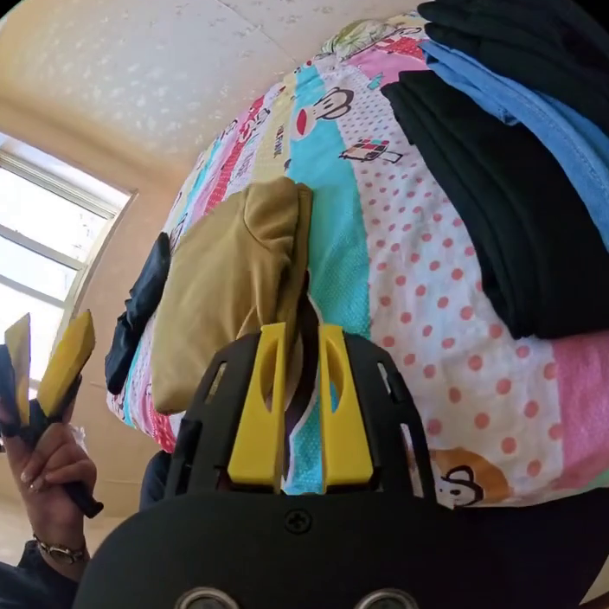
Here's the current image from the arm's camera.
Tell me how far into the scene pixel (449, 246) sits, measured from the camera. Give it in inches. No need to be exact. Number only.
7
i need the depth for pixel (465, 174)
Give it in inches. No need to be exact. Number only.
5
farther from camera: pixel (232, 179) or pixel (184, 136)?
pixel (184, 136)
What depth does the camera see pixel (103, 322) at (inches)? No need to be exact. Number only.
47
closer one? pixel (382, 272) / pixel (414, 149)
pixel (382, 272)
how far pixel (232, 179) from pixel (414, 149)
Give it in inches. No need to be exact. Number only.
22
